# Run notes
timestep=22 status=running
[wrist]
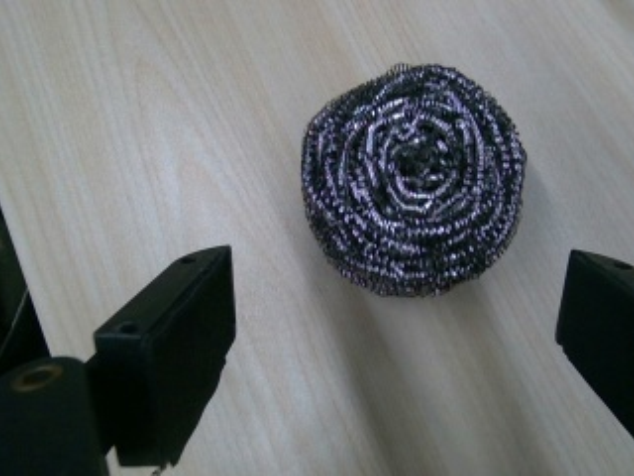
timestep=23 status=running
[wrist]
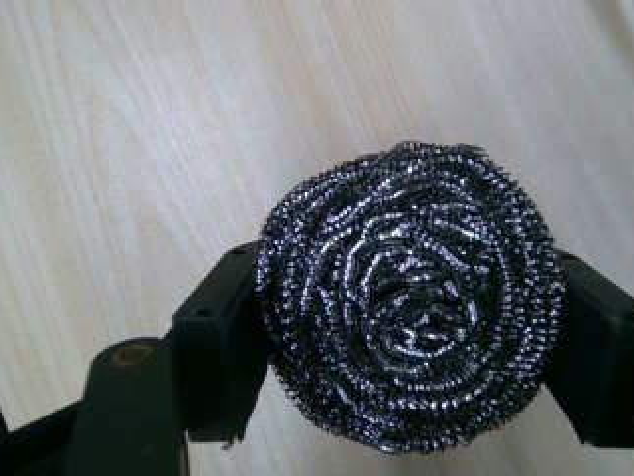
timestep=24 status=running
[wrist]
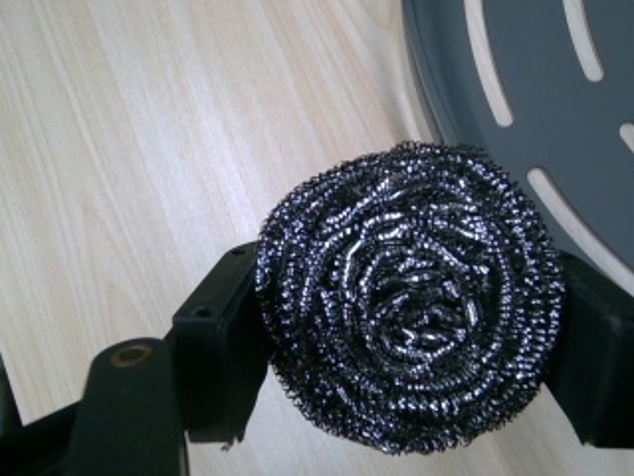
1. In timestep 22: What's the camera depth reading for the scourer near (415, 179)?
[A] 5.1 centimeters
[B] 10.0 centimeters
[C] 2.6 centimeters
B
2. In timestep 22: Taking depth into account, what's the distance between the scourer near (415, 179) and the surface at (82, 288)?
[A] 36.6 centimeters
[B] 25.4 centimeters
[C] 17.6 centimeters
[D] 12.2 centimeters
D
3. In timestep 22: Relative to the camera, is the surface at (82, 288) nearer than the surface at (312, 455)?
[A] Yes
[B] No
B
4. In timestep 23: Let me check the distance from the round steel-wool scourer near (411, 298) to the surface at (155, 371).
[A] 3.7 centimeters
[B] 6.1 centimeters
A
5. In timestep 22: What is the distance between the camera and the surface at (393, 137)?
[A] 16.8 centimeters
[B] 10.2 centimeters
B
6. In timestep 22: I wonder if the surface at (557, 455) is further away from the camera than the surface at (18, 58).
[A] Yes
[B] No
B
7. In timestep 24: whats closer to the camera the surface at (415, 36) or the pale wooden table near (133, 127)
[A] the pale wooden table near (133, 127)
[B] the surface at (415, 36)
B
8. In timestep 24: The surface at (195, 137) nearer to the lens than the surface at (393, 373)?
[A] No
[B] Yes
A
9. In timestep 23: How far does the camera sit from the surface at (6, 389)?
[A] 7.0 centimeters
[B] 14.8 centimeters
B
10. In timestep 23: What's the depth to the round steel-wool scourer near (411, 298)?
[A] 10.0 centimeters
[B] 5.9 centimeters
B
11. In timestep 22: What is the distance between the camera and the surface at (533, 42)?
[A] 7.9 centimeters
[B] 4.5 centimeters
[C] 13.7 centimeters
C
